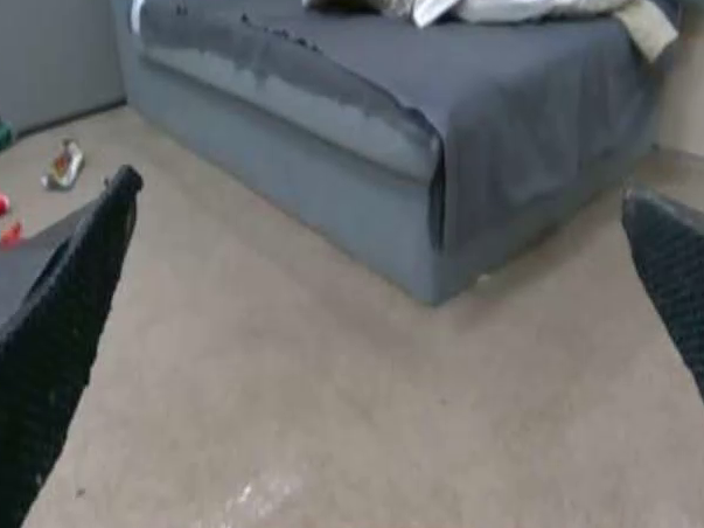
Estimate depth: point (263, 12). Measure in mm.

1178

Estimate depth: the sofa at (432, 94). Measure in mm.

783

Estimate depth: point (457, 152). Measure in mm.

768

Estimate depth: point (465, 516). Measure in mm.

634

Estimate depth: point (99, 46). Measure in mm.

1749

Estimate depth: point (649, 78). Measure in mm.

1076

